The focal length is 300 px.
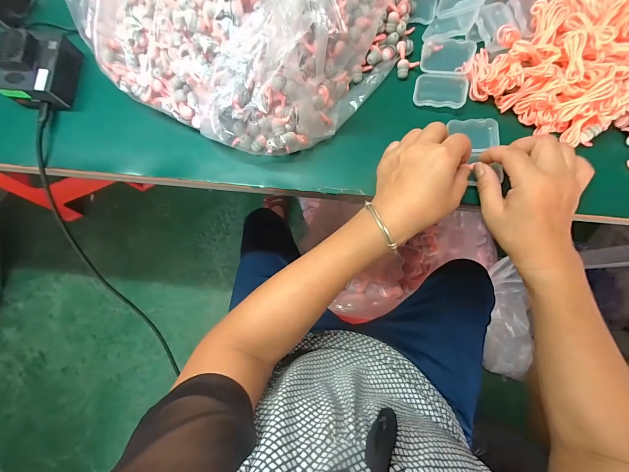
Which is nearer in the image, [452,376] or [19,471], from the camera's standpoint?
[452,376]

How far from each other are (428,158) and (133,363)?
1156mm

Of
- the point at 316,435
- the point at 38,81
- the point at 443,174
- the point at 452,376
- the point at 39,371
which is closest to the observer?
the point at 316,435

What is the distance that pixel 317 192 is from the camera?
0.342 m

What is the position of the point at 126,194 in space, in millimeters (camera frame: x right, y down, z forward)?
(-664, -146, 1032)

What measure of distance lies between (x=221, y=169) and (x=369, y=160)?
176 mm

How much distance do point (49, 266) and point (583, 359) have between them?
4.713 feet

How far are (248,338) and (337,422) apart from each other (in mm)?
105

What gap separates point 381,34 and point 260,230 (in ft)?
1.404

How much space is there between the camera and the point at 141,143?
1.140 ft

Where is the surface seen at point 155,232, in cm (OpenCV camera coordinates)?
(-55.7, -1.2, 102.4)

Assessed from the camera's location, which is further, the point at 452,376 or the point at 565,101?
the point at 452,376

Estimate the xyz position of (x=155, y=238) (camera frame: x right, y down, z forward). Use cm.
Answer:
(-55.6, 1.0, 101.9)

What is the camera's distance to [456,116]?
359 millimetres

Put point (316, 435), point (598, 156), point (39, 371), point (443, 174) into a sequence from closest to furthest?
point (316, 435) < point (443, 174) < point (598, 156) < point (39, 371)

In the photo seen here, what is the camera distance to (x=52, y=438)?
3.303 ft

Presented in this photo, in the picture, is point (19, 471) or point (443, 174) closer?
point (443, 174)

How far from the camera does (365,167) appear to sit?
364 millimetres

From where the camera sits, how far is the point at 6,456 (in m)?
0.982

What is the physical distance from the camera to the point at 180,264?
1.000 metres

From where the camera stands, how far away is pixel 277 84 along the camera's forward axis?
31.2 centimetres

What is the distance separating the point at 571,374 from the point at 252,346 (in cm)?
28.9

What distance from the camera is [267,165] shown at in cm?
34.8
